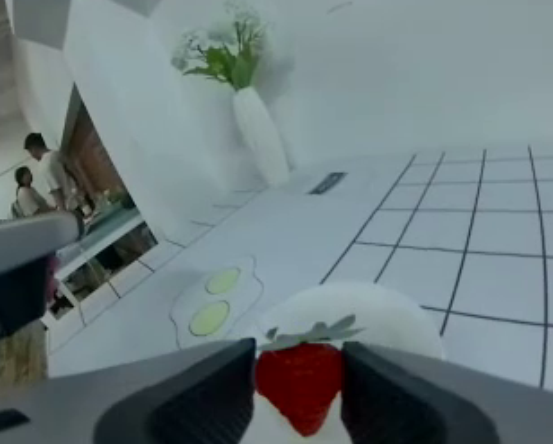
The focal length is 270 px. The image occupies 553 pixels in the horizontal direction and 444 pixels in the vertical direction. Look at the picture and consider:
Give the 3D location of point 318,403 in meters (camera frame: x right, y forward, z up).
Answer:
(0.016, 0.100, -0.075)

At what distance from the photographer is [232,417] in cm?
9.3

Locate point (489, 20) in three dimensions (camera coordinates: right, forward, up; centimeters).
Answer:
(28.4, 24.6, 27.1)

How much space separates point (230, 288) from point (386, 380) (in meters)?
0.26

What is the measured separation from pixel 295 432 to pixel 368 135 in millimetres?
472

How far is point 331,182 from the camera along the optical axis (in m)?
0.47

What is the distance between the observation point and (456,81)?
324mm

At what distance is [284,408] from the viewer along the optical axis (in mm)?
103

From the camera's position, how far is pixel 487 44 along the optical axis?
0.872 feet

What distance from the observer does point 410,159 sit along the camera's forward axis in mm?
415

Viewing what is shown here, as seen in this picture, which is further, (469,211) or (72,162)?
(72,162)

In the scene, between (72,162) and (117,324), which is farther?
(72,162)

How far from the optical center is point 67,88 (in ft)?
3.92

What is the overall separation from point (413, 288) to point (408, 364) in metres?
0.14

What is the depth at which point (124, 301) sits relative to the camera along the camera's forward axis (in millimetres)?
384

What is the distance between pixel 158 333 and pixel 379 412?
27.3 centimetres

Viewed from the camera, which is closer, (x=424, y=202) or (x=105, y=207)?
(x=424, y=202)
